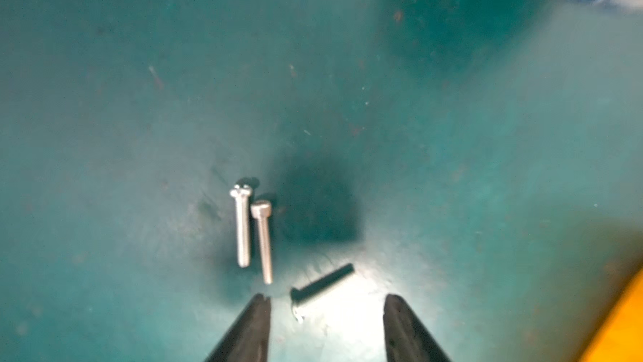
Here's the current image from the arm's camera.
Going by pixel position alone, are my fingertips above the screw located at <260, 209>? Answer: No.
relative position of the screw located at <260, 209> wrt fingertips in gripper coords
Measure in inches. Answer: I'd say 1.1 inches left, 1.1 inches up and 0.9 inches forward.
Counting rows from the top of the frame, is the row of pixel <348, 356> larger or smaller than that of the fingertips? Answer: The row number is larger for pixel <348, 356>.
